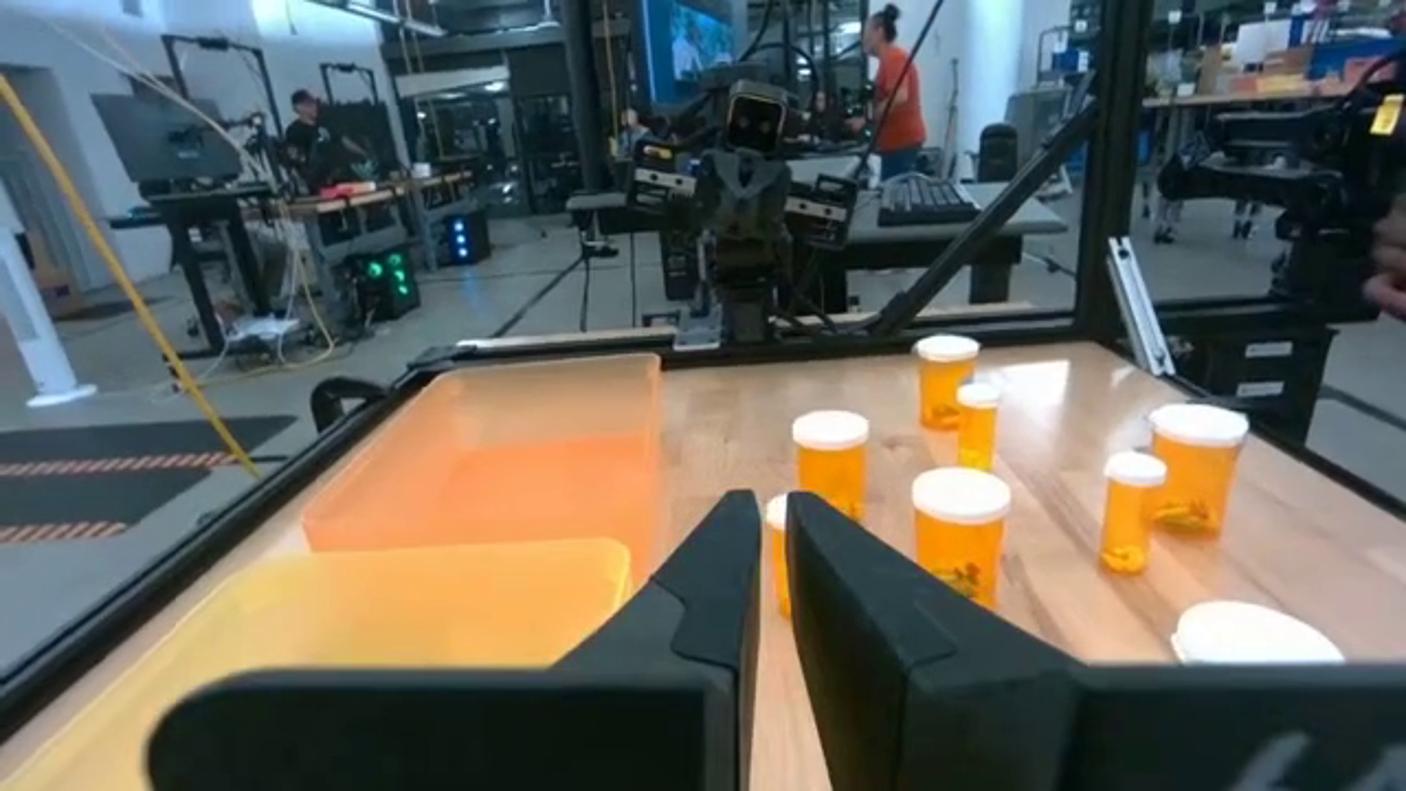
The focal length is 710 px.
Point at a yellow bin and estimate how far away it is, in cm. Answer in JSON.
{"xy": [495, 605], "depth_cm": 33.8}
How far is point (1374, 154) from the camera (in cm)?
68.2
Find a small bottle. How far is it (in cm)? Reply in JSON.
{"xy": [1134, 471], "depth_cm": 35.6}
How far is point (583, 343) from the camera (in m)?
0.816
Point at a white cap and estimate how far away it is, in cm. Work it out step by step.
Pixel: (958, 495)
Opposite edges: (912, 496), (1011, 496)
Apparent size = 1011 - 912 = 99 px
True size ≈ 4.5 cm
Depth = focal length × true size / apparent size = 710 × 4.5 / 99 = 32.3 cm
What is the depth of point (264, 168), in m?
3.833
